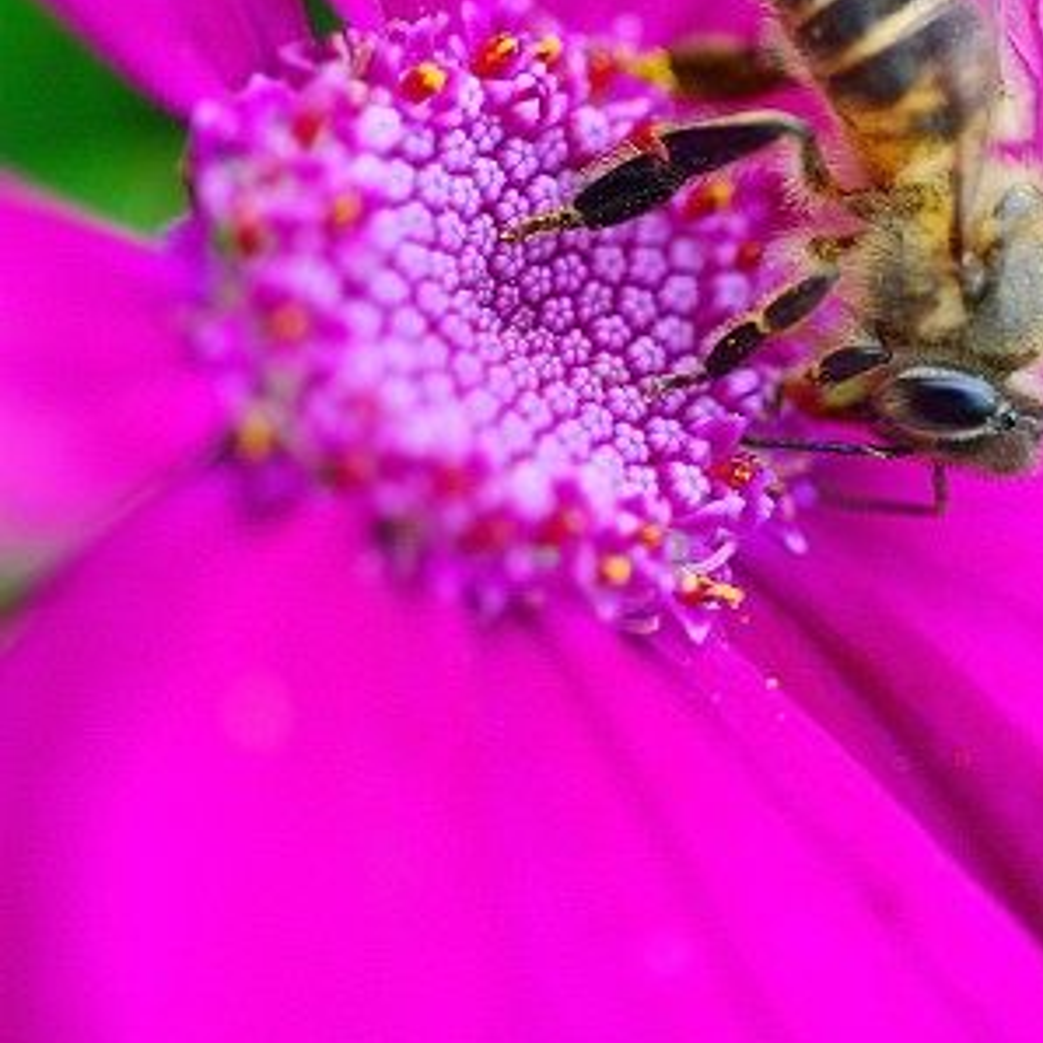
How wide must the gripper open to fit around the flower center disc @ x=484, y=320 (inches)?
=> approx. 0.5 inches
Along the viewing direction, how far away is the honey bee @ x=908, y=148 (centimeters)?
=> approx. 9.6 centimeters
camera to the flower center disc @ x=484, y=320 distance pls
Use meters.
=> approx. 0.096 meters
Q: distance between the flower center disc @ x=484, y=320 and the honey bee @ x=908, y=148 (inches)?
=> approx. 0.3 inches
